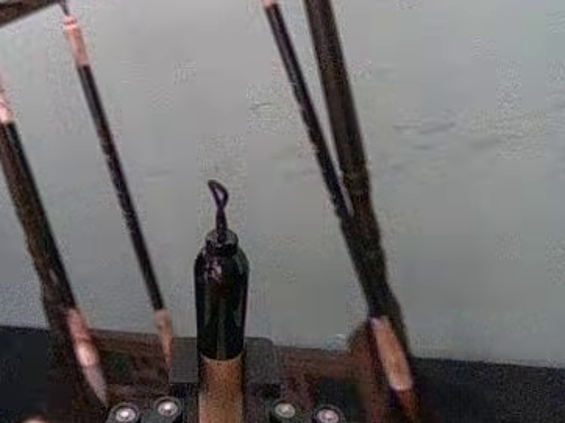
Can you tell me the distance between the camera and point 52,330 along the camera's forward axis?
1.464 feet

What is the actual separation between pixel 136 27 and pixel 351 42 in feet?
0.624

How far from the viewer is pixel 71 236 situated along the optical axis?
25.66 inches

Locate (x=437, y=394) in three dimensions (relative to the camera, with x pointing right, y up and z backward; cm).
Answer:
(10.8, -12.8, -46.5)

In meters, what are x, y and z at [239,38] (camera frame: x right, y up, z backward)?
(-0.033, 0.135, -0.470)

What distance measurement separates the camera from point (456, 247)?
46.7 centimetres

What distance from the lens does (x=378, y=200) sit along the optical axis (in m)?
0.478

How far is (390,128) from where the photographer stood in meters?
0.450

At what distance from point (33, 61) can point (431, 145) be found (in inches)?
15.18

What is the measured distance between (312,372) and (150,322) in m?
0.329

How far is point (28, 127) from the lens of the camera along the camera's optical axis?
24.14 inches

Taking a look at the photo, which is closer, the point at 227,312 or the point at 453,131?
the point at 227,312

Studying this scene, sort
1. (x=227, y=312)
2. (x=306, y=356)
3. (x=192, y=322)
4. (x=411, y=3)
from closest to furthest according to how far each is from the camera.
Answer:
1. (x=227, y=312)
2. (x=306, y=356)
3. (x=411, y=3)
4. (x=192, y=322)

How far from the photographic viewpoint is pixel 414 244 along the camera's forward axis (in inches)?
18.90

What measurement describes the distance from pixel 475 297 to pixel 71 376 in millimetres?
304

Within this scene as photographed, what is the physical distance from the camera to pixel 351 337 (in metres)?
0.326

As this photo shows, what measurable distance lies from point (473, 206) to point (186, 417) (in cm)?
35.1

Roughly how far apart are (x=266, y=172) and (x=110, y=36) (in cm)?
18.5

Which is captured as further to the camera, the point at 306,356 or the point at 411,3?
the point at 411,3

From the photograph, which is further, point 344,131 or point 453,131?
point 453,131

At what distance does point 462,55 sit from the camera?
409 millimetres

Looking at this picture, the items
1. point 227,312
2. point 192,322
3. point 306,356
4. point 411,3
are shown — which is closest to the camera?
point 227,312

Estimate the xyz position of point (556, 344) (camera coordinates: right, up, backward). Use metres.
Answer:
(0.188, -0.091, -0.465)
